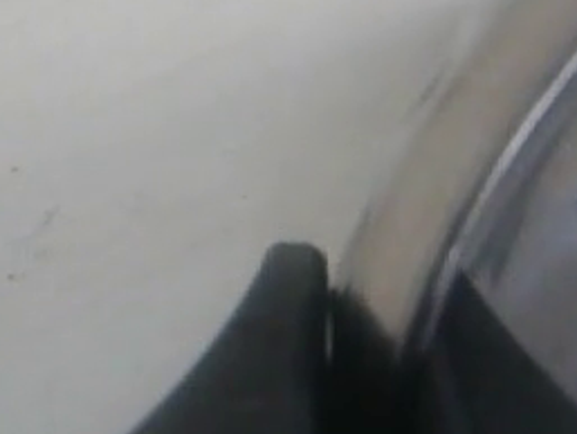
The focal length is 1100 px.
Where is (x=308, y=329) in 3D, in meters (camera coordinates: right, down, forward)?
(0.002, 0.011, 0.106)

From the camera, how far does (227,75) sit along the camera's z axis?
27.7cm

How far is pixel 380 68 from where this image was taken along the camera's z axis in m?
0.289

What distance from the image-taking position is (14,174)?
26.2 centimetres

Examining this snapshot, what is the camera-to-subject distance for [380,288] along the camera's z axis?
4.30 inches

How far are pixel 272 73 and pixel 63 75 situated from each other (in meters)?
0.052

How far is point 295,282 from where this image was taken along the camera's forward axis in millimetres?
116

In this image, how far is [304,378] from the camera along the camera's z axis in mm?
99

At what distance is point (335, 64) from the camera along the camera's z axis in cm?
28.5

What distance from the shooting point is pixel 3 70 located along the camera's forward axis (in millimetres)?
261

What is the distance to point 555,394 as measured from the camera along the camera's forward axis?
88 millimetres

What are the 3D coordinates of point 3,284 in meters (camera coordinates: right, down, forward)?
(-0.065, 0.015, 0.263)

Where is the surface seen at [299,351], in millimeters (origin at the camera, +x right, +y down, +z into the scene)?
(1, 12, 101)

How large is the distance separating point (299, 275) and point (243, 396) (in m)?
0.030

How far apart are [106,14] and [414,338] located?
186mm
